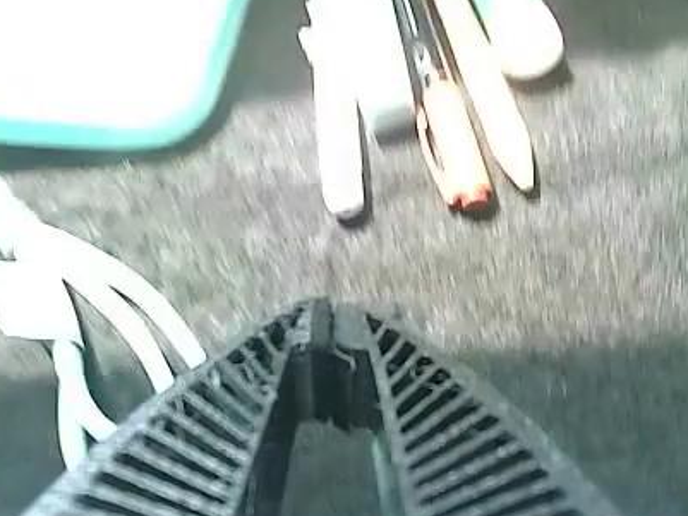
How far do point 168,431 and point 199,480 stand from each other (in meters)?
0.011

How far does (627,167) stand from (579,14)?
0.202 feet

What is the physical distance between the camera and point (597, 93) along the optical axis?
0.234 meters

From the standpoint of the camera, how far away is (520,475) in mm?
92

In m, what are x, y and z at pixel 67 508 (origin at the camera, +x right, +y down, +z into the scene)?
(-0.030, 0.027, 0.087)

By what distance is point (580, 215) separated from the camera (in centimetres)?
21.5

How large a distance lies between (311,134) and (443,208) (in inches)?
2.04

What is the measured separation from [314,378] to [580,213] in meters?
0.115

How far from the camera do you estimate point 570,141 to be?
227mm

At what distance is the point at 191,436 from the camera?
0.343 feet

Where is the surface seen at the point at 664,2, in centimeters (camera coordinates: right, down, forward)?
(10.5, -8.4, 24.5)

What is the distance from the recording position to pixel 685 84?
22.8cm

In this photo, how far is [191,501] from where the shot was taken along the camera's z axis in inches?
3.60

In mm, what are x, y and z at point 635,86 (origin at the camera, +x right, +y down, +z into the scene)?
(90, -53, 232)

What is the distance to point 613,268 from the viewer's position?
0.675 feet

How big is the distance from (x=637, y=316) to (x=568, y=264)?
2.2cm

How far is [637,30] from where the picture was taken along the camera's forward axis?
24.2 centimetres
